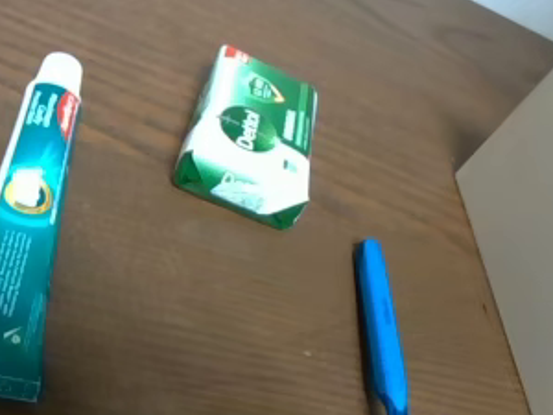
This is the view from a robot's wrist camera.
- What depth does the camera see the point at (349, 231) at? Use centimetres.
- roughly 30 cm
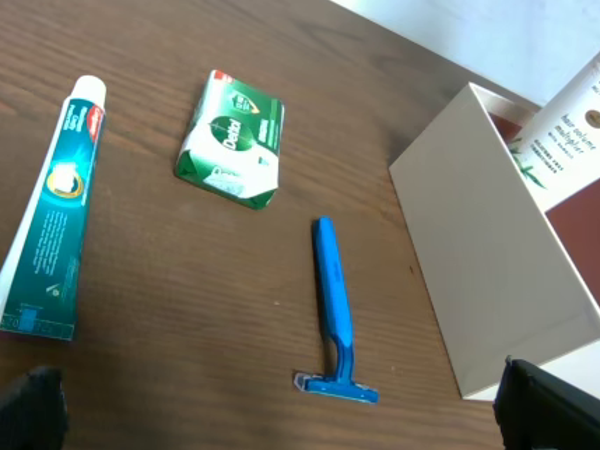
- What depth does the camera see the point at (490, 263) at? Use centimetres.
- roughly 27 cm
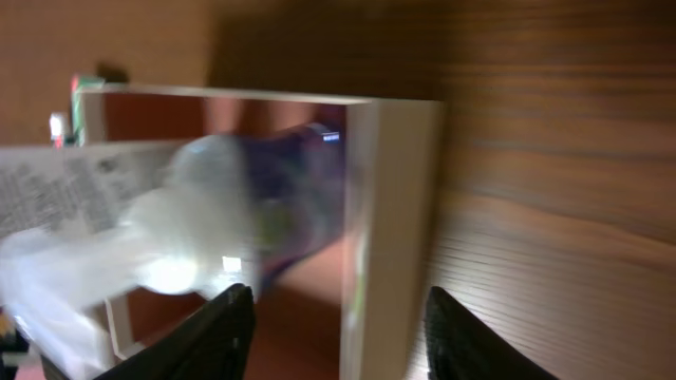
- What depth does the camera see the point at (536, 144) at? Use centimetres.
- roughly 17 cm
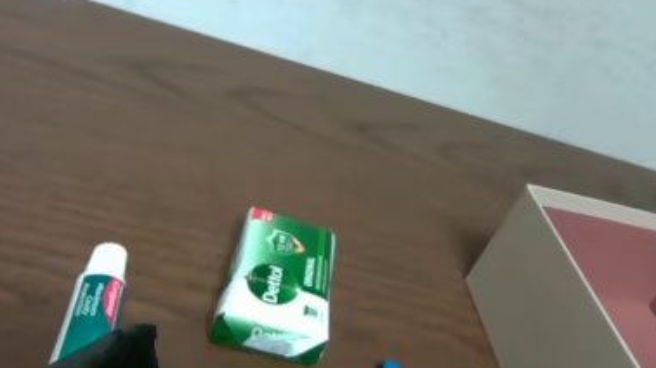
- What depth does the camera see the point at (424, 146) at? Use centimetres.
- roughly 56 cm
